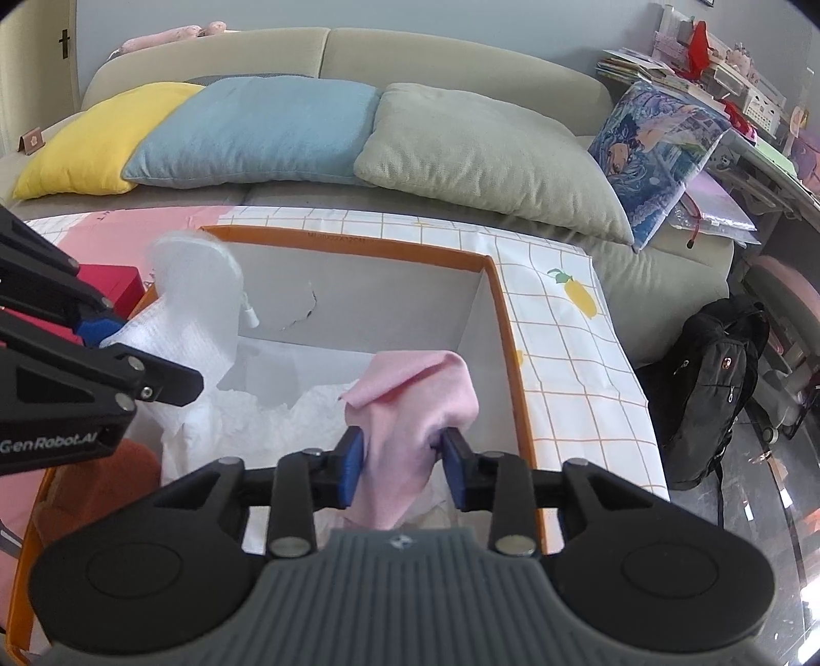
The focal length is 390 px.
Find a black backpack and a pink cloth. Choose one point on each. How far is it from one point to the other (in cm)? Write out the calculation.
Black backpack: at (701, 384), depth ≈ 55.5 cm
Pink cloth: at (408, 396), depth ≈ 14.7 cm
Gap in the image plane ≈ 55.6 cm
Depth gap = 55.5 - 14.7 = 40.8 cm
Straight-line distance = sqrt(gap in the image plane^2 + depth gap^2) = sqrt(55.6^2 + 40.8^2) = 69.0 cm
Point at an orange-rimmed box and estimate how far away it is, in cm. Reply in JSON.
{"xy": [331, 299], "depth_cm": 28.7}
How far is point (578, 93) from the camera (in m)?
0.964
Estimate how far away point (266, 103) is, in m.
0.530
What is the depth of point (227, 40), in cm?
86.0
